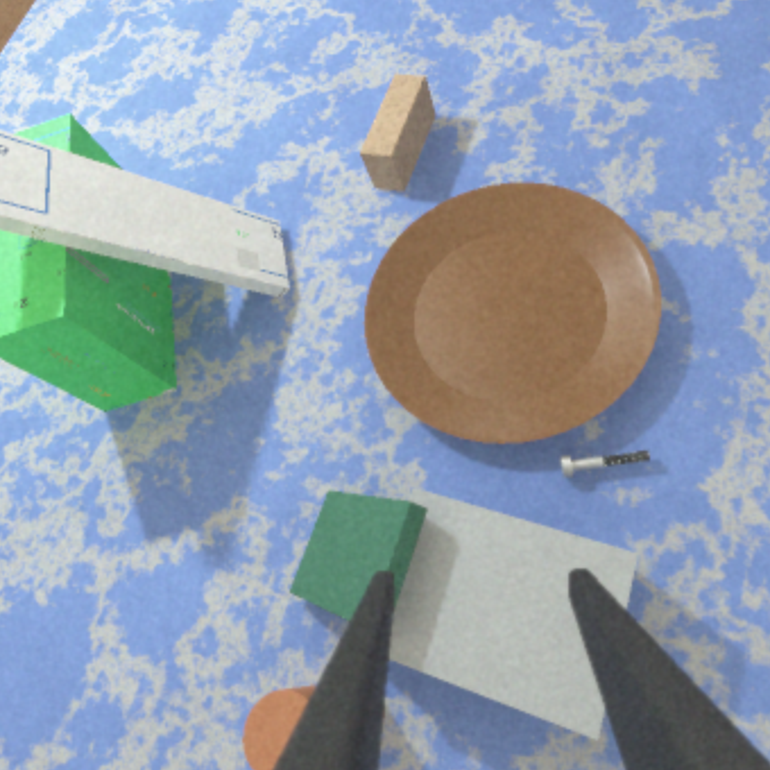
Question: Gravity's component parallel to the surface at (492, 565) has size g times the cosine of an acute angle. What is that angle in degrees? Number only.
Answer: 90

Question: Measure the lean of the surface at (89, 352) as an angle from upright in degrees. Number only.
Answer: 0

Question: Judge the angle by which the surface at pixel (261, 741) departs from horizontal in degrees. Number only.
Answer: 0

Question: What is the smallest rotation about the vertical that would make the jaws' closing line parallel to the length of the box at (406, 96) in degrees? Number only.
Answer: 71

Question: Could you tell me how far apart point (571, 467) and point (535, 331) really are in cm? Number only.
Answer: 8

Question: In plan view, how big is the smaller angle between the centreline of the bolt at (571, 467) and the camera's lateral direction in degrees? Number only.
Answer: 3

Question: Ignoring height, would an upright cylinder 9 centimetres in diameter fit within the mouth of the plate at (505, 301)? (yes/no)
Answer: Yes.

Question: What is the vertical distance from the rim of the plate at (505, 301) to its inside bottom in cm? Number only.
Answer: 1

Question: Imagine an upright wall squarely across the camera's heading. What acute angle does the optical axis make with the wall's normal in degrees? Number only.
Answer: 62

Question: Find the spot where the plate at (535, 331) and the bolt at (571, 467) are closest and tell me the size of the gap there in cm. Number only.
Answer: 1

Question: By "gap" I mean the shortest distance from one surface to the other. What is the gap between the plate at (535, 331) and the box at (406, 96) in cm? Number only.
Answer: 3

